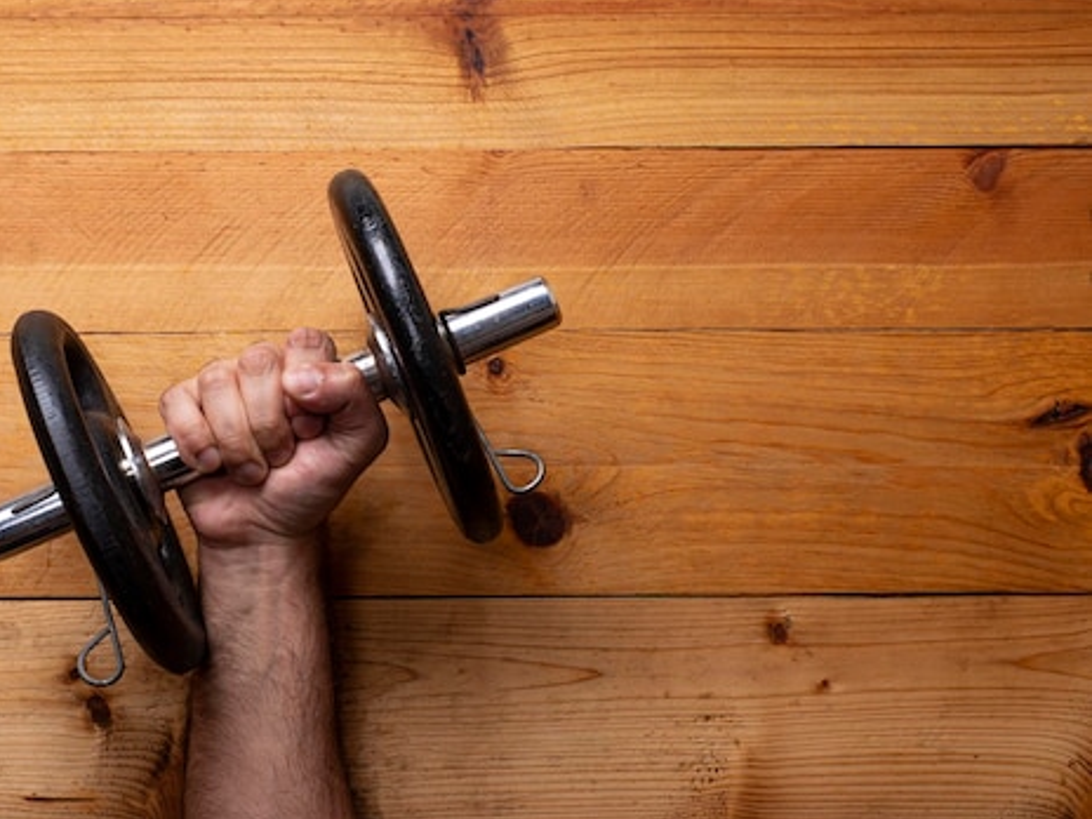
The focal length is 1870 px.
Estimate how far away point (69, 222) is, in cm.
127.5
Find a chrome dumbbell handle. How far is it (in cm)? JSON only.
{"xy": [373, 368], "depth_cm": 111.2}
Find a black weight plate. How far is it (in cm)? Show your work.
Pixel: (420, 354)
Edges: (344, 175), (490, 537)
Size in the image = sqrt((490 - 344)^2 + (537 - 175)^2) = 390 px
Real size ≈ 21.2 cm
Distance = focal length * real size / size in the image = 1870 * 21.2 / 390 = 101.7 cm
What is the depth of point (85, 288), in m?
1.27
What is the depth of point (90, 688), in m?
1.26
